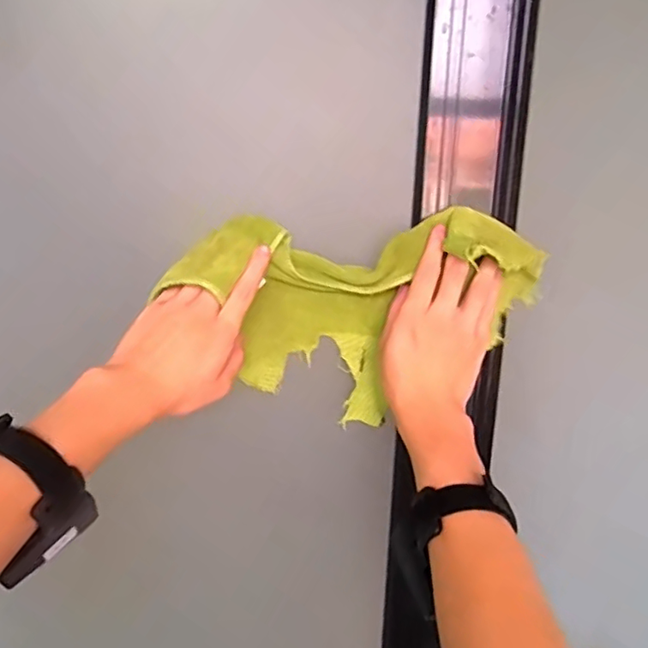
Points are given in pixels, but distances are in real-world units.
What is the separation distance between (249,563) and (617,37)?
0.859 meters

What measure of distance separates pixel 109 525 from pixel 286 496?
24.0 centimetres

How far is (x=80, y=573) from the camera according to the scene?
0.756 meters

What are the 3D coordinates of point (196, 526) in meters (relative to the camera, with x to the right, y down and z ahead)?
(-0.172, 0.274, 0.787)

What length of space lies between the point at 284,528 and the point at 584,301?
1.645 feet

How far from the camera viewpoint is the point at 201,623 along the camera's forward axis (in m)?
0.742

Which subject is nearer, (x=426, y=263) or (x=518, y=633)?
(x=518, y=633)

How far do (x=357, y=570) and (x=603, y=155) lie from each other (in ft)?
2.106

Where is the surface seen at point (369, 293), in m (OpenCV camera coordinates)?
(0.037, -0.025, 0.477)

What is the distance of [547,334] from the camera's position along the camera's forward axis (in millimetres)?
799

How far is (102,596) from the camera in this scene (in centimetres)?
75.1

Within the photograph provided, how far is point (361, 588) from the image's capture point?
71.3 centimetres

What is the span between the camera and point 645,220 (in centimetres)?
74.9

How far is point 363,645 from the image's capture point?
679 millimetres

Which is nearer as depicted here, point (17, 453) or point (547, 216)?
point (17, 453)

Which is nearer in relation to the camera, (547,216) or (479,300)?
(479,300)

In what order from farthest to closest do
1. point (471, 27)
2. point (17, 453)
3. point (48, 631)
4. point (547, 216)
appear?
point (547, 216)
point (48, 631)
point (471, 27)
point (17, 453)

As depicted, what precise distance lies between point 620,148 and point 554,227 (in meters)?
0.130

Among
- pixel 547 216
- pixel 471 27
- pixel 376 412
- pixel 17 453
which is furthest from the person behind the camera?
pixel 547 216

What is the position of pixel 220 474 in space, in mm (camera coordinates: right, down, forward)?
(-142, 207, 798)

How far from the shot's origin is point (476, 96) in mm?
462

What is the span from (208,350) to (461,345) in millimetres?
196

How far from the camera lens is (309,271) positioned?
1.550 ft
